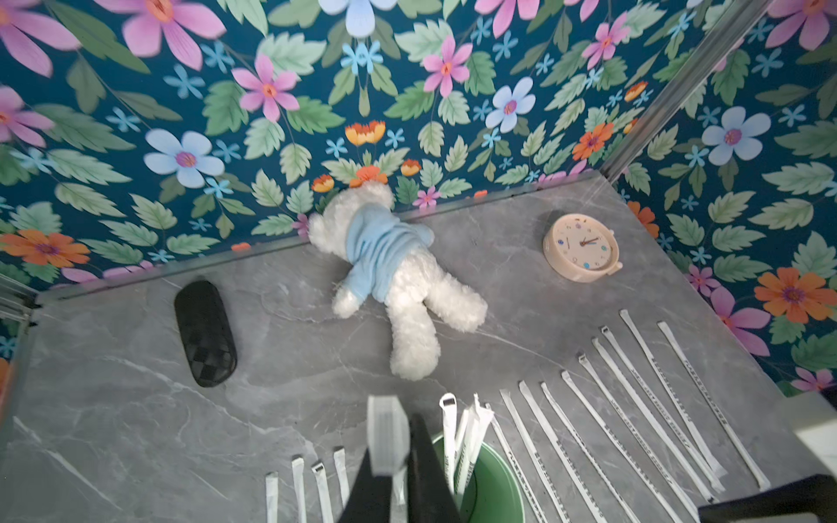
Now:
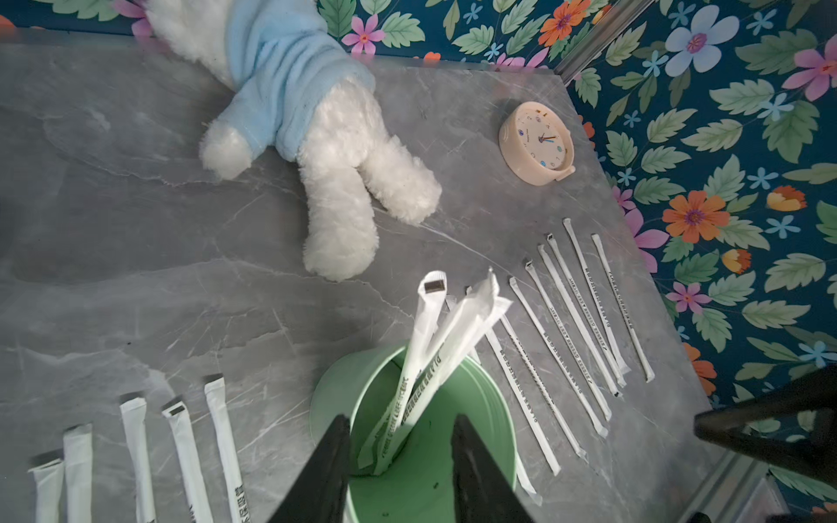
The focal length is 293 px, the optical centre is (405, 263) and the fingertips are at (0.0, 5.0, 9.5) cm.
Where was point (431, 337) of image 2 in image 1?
[456, 431]
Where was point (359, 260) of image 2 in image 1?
[426, 366]
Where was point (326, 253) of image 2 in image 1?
[403, 364]
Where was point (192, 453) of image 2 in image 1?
[327, 499]
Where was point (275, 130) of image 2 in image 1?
[371, 288]
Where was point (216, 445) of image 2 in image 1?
[340, 496]
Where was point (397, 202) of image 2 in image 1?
[452, 319]
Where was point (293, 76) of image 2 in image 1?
[380, 259]
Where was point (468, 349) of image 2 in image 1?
[479, 441]
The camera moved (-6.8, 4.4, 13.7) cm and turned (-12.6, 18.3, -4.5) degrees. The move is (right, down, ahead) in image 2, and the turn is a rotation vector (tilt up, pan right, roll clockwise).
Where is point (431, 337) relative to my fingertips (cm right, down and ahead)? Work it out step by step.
Same point in image 1: (456, 431)
Lens distortion: small
Without the rotation = (456, 431) rotated by (12.6, -18.3, 4.5) degrees = (351, 353)
Parallax in x = 351 - 431 = -80 px
Pixels from centre = 351 - 405 = -54 px
Depth = (focal length * move right - pixels from centre * move ahead) / parallax = (293 * (-6.8) - (-54) * 13.7) / (-80) = (-1992.4 - (-739.8)) / (-80) = -1252.6 / (-80) = 15.7 cm
Right of the camera: about 1.4 cm
Down from the camera: about 3.7 cm
Offset = (right, down, depth) - fingertips = (1.4, 3.7, 15.7) - (0.0, 5.0, 9.5) = (1.4, -1.3, 6.2) cm
Would closing now pinch that exact spot? no
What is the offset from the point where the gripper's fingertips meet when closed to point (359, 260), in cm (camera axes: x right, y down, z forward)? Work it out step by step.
Same point in image 1: (426, 366)
Lens distortion: small, but non-square pixels can throw off triangulation
Depth: about 28.1 cm
Right of the camera = (x - centre x) * depth / focal length = (359 - 405) * 28.1 / 293 = -4.4 cm
Down from the camera = (y - centre y) * depth / focal length = (260 - 263) * 28.1 / 293 = -0.3 cm
Offset = (right, down, depth) - fingertips = (-4.4, -0.3, 28.1) - (0.0, 5.0, 9.5) = (-4.4, -5.3, 18.6) cm
Would closing now pinch that exact spot? no
